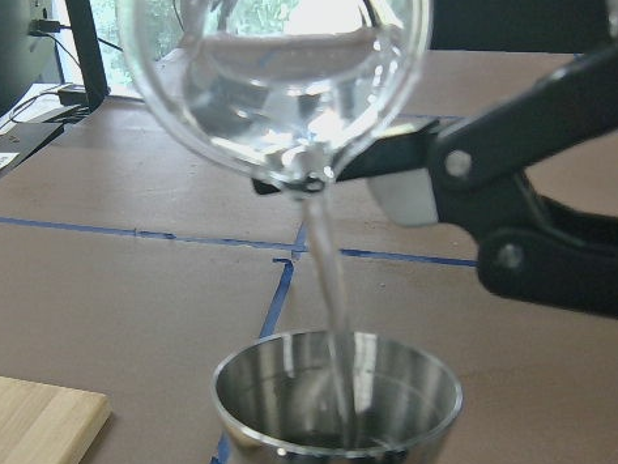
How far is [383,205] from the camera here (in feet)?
0.44

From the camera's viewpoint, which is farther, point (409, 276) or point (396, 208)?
point (409, 276)

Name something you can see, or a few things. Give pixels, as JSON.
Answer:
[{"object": "glass", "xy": [275, 66]}]

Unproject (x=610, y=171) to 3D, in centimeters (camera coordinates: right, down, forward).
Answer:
(36.4, -7.2, 75.6)

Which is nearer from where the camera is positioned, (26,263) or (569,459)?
(569,459)

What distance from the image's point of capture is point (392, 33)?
12.3 cm

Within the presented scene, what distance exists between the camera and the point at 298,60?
0.411 ft

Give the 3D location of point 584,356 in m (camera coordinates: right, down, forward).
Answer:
(0.210, 0.095, 0.469)

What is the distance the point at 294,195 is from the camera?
0.422 feet

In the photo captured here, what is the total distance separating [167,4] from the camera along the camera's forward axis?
0.12m

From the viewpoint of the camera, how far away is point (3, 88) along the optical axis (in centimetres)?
86.1

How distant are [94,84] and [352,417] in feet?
3.42

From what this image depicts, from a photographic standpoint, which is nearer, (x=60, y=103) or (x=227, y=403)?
(x=227, y=403)

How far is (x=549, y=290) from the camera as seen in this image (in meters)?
0.12

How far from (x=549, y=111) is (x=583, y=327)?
0.44 metres

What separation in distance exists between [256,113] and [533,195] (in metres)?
0.06

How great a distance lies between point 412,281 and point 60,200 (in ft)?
1.37

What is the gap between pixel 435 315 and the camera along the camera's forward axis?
0.51 meters
